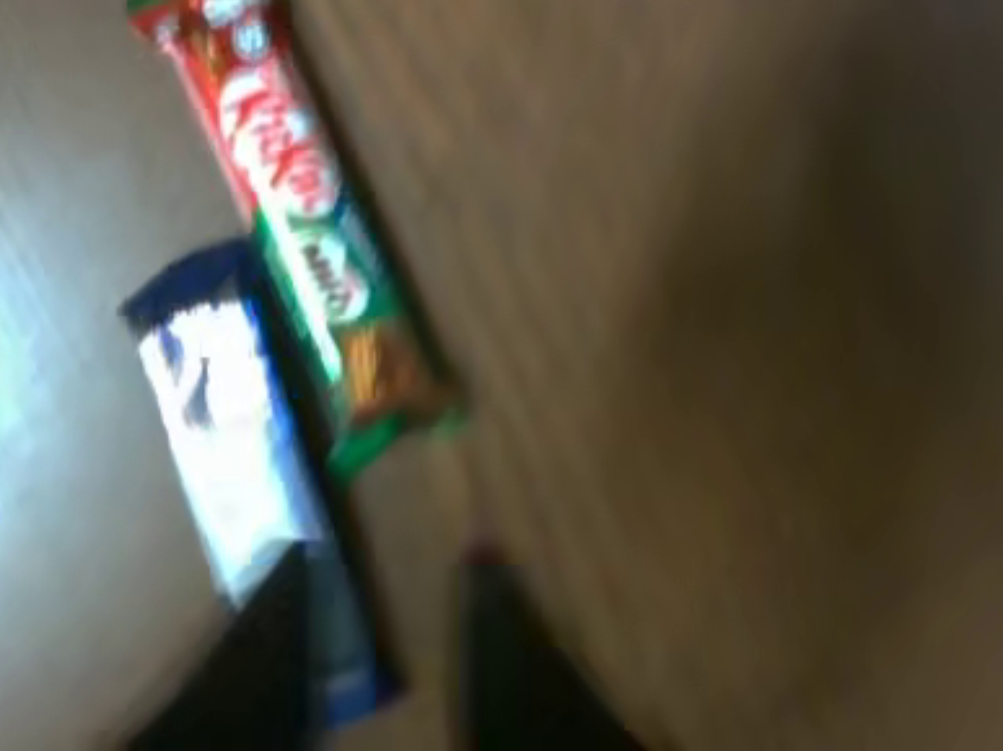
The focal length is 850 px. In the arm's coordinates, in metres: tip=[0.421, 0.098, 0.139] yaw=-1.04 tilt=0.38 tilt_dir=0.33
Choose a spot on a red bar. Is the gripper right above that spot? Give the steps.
Red bar: pixel (301, 208)
Where the gripper would land: (339, 369)
Error right in the picture ≈ -0.011 m
Error up in the picture ≈ 0.043 m
Picture right, in the arm's axes = (cos(yaw), sin(yaw)) = (cos(-1.04), sin(-1.04)) = (0.506, -0.862)
Picture up, in the arm's axes = (-sin(yaw), cos(yaw)) = (0.862, 0.506)
Move = error right × picture right + error up × picture up = -0.011 × (0.506, -0.862) + 0.043 × (0.862, 0.506) = (0.031, 0.031) m
Goal = tip + move = (0.421, 0.098) + (0.031, 0.031) = (0.452, 0.129) m
Distance to move = √(0.031² + 0.031²) = 0.044 m
Lined up (within 0.02 m)? 0.044 ≥ 0.02, so no
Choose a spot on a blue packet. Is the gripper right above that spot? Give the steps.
Blue packet: pixel (226, 428)
Where the gripper would land: (339, 369)
Error right in the picture ≈ -0.030 m
Error up in the picture ≈ -0.018 m
Picture right, in the arm's axes = (cos(yaw), sin(yaw)) = (cos(-1.04), sin(-1.04)) = (0.506, -0.862)
Picture up, in the arm's axes = (-sin(yaw), cos(yaw)) = (0.862, 0.506)
Move = error right × picture right + error up × picture up = -0.030 × (0.506, -0.862) + (-0.018) × (0.862, 0.506) = (-0.031, 0.017) m
Goal = tip + move = (0.421, 0.098) + (-0.031, 0.017) = (0.390, 0.115) m
Distance to move = √((-0.031)² + 0.017²) = 0.035 m
Lined up (within 0.02 m)? 0.035 ≥ 0.02, so no
